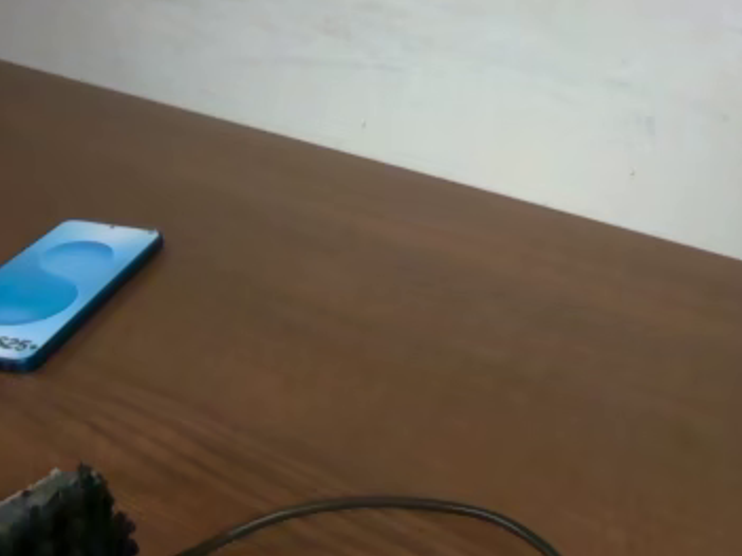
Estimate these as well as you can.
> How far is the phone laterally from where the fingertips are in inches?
Left by 9.8 in
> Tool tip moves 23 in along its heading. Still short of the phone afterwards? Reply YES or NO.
NO
